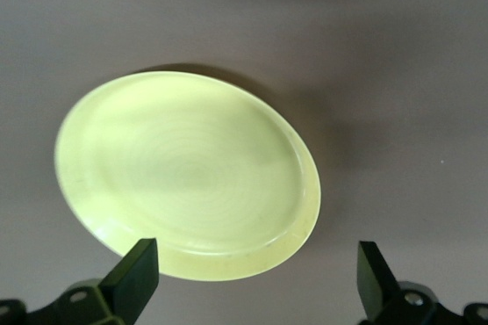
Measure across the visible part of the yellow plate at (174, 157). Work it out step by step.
True span ≈ 18.9 cm
Edge pixels: (64, 120), (311, 228)
Span in pixels = sqrt((311 - 64)^2 + (228 - 120)^2) = 270 px
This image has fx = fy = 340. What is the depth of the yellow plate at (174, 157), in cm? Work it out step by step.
Distance = focal length * true span / span in pixels = 340 * 18.9 / 270 = 23.8 cm
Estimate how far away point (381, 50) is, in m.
0.20
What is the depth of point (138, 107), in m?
0.23
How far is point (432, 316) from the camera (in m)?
0.10
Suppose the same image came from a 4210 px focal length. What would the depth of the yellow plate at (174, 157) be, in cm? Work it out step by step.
Distance = focal length * true span / span in pixels = 4210 * 18.9 / 270 = 294.7 cm
